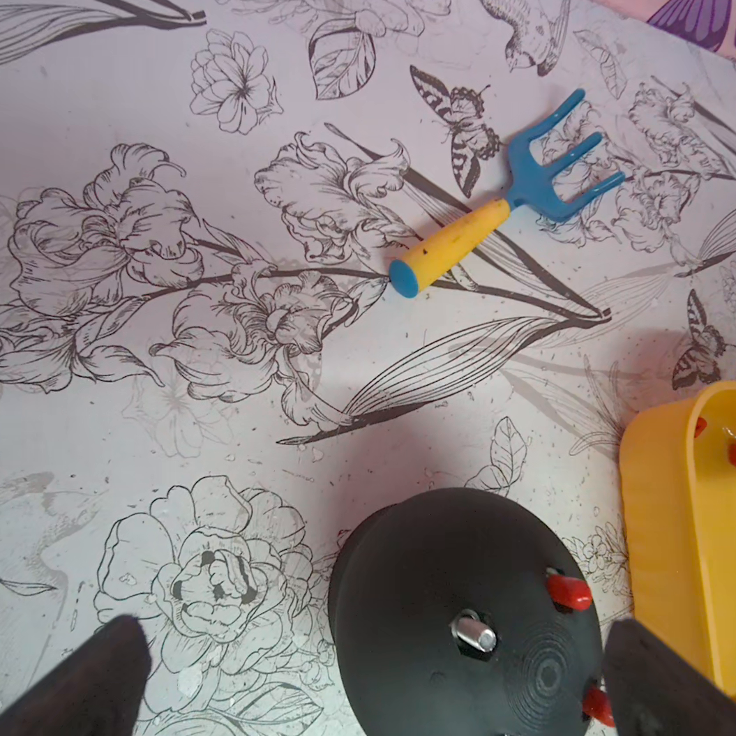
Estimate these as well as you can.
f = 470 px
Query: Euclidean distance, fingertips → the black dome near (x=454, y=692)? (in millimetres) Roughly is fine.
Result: The black dome is 91 mm away.
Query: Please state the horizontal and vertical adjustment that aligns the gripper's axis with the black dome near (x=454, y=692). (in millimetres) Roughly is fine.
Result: Move 27 mm to the right and 78 mm down.
